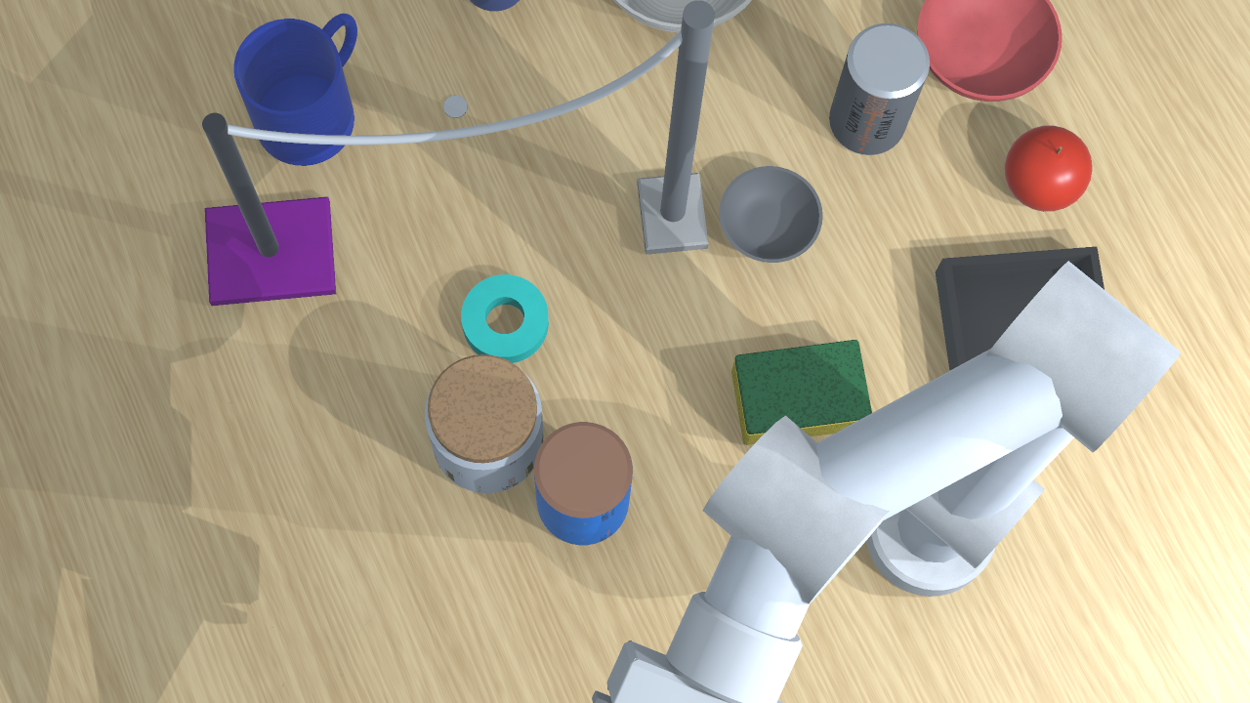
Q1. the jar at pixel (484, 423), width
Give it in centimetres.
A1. It measures about 9 centimeters.

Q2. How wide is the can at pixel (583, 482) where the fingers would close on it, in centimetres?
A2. About 7 centimeters.

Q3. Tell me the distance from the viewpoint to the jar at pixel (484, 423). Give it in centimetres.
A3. Somewhere near 144 centimeters.

